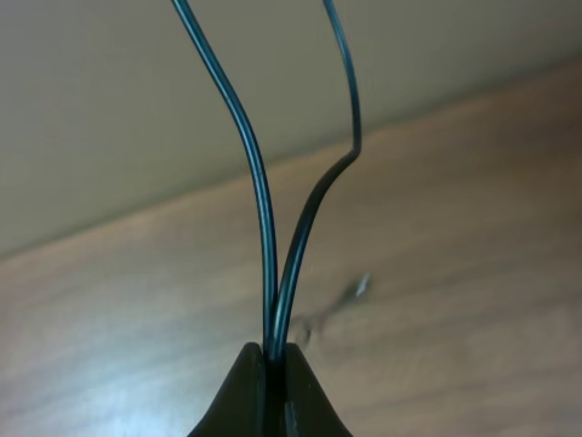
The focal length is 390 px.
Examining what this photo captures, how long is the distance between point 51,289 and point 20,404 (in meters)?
0.155

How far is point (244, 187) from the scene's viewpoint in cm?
56.2

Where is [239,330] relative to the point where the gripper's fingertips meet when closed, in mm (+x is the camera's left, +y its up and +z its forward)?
(56, -98, 367)

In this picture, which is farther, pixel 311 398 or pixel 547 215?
pixel 547 215

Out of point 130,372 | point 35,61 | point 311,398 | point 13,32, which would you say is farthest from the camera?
point 130,372

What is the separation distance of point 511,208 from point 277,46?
317 millimetres

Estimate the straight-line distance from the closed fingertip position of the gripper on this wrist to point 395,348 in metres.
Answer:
0.350

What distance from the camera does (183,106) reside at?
461 millimetres

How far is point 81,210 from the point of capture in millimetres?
572

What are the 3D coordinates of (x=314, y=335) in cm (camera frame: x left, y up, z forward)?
(-2.6, -13.0, 43.8)

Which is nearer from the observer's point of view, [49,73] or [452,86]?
[49,73]

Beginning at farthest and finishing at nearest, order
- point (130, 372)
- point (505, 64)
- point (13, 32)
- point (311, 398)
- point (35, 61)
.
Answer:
point (505, 64)
point (130, 372)
point (35, 61)
point (13, 32)
point (311, 398)

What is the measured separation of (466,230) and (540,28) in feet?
0.867

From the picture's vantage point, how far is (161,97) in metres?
0.445

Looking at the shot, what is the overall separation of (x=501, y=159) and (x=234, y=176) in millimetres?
350

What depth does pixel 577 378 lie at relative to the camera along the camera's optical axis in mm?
362

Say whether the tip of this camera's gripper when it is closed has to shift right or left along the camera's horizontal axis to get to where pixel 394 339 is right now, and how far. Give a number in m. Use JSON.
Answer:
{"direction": "right", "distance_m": 0.113}

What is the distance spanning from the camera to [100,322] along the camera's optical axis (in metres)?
0.515

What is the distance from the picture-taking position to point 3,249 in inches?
23.83

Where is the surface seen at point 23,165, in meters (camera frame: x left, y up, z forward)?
(0.339, 0.067, 0.480)

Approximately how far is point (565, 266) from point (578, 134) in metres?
0.172

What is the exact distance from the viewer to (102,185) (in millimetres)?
538

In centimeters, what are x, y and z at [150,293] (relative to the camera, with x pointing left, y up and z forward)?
(18.7, -10.0, 51.7)

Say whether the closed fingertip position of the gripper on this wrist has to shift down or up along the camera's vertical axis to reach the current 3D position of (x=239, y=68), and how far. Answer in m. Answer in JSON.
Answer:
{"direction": "up", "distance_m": 0.202}

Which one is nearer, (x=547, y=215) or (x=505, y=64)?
(x=547, y=215)

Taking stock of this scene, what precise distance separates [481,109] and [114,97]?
45.9 centimetres

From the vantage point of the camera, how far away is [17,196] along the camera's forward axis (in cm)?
52.0
